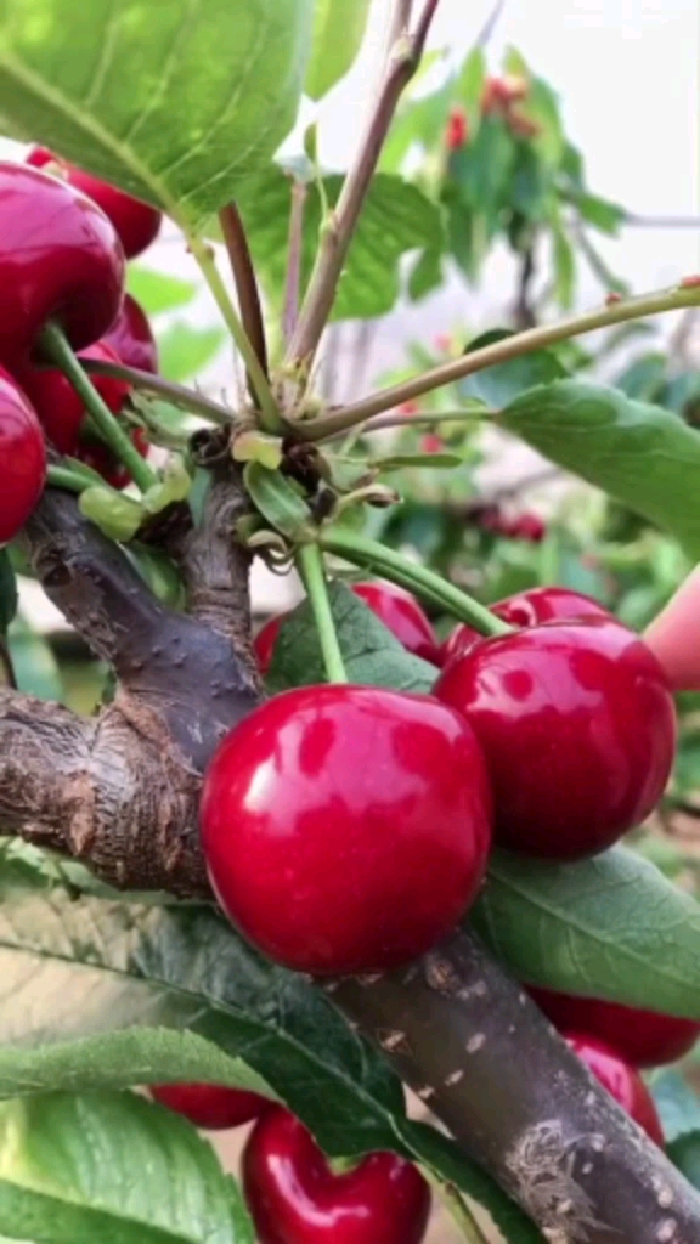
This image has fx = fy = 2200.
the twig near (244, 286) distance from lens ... 231 mm
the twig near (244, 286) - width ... 2 mm
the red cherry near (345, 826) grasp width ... 27 mm
